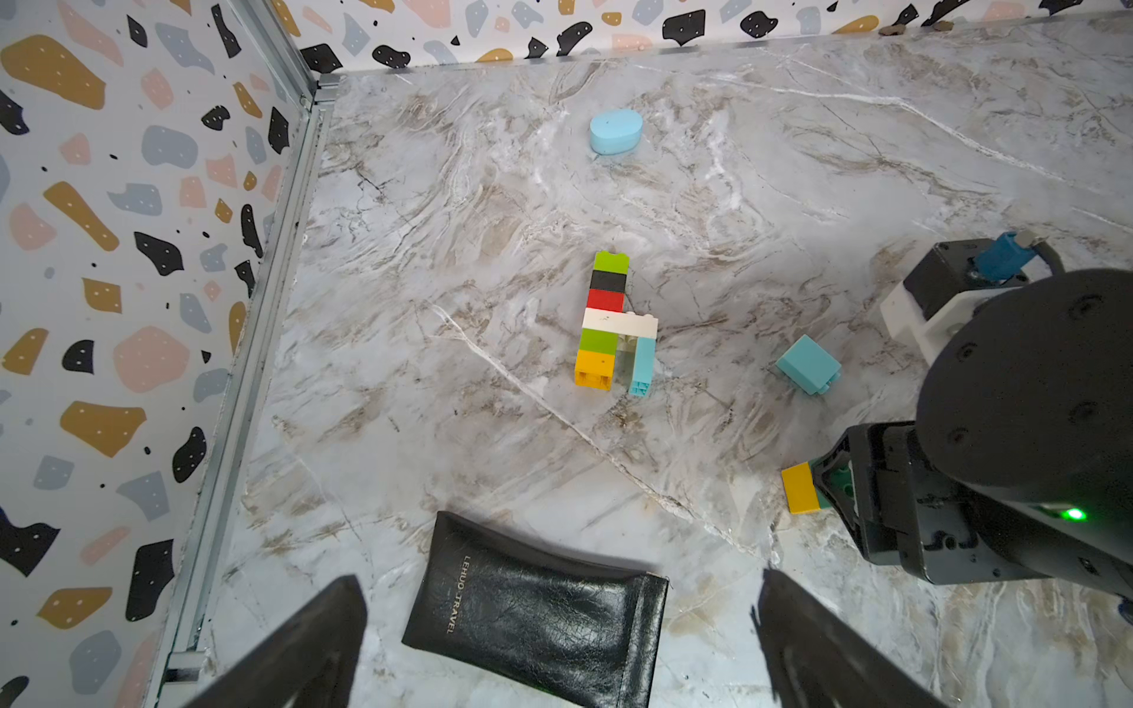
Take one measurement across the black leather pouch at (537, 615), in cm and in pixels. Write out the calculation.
Actual span ~ 17.2 cm
Edge pixels: (422, 580), (656, 651)
Apparent span = sqrt((656 - 422)**2 + (651 - 580)**2) = 245 px
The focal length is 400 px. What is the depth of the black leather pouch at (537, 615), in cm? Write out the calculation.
Depth = focal length * actual span / apparent span = 400 * 17.2 / 245 = 28.1 cm
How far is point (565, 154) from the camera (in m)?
0.46
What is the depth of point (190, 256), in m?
0.39
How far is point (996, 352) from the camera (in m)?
0.11
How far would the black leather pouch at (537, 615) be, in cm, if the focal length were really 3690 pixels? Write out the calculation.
Depth = focal length * actual span / apparent span = 3690 * 17.2 / 245 = 259.1 cm
